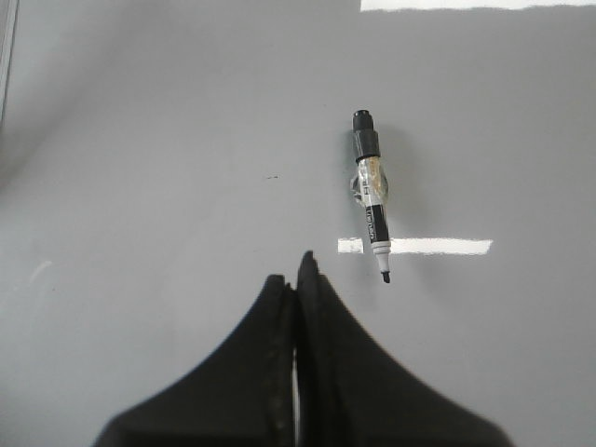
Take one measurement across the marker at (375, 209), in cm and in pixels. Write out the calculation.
Actual span ≈ 13.5 cm
Edges: (363, 109), (384, 281)
Span in the image = √((384 - 363)² + (281 - 109)²) = 173 px
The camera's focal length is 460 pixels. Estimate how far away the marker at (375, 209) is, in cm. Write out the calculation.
Distance = focal length · actual span / span in the image = 460 · 13.5 / 173 = 35.9 cm
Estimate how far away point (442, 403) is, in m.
0.062
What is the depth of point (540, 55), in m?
0.396
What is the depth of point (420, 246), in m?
0.368
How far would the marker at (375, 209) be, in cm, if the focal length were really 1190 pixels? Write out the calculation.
Distance = focal length · actual span / span in the image = 1190 · 13.5 / 173 = 92.9 cm
